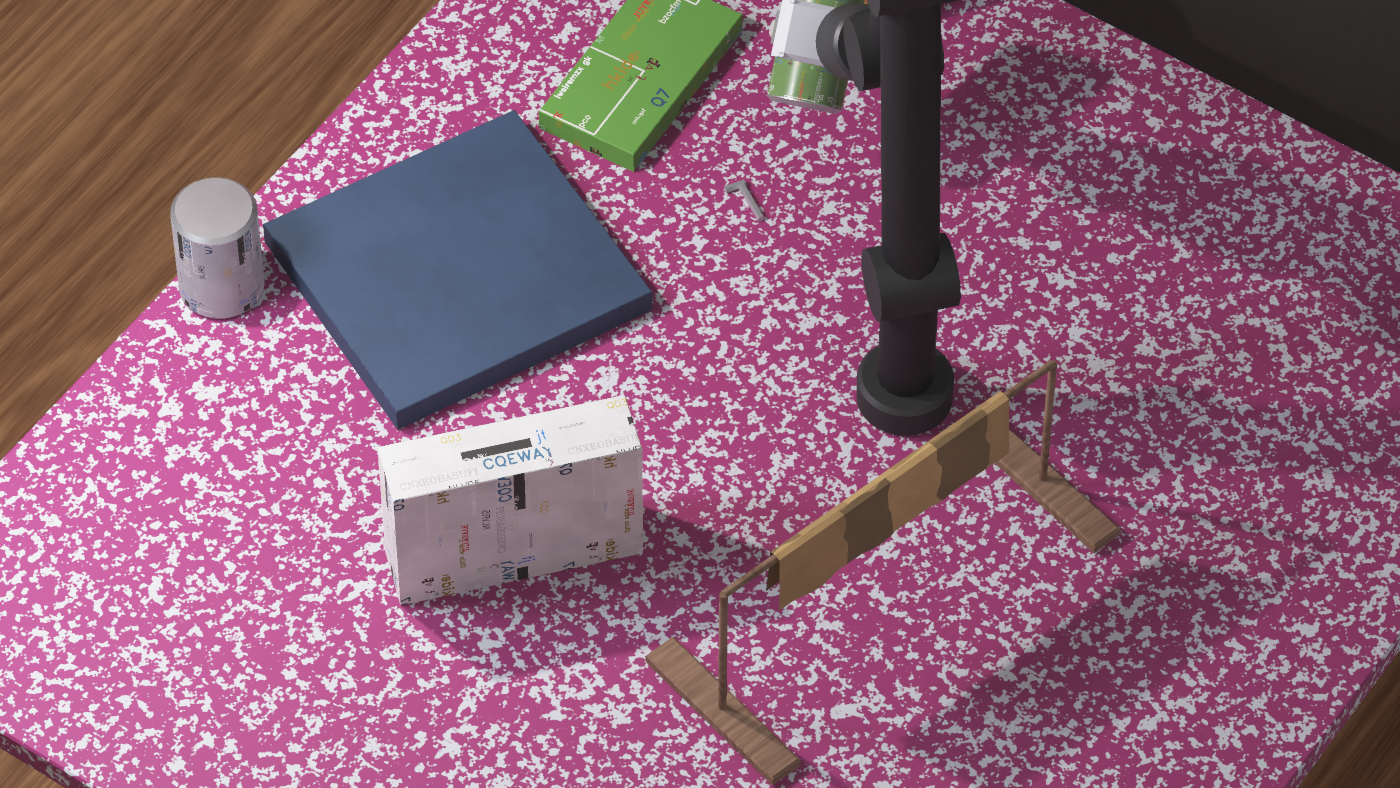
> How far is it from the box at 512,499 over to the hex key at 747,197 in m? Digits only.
0.46
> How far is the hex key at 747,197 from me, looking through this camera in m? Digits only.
4.90
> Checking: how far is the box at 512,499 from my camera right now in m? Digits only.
4.57
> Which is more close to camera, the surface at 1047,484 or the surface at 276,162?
surface at 1047,484
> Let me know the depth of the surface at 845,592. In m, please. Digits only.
4.65
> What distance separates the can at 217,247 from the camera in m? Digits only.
4.74
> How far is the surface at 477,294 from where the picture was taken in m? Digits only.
4.81
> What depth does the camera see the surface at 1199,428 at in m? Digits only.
4.76
